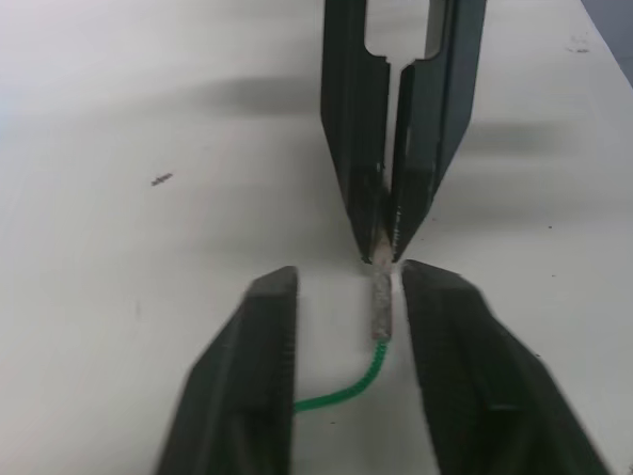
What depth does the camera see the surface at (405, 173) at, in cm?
9.7 cm
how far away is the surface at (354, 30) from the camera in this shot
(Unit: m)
0.089 m
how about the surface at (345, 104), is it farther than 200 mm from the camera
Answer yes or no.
no
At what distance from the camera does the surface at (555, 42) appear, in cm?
15.9 cm
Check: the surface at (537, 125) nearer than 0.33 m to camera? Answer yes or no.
yes
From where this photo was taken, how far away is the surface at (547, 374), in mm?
65 mm
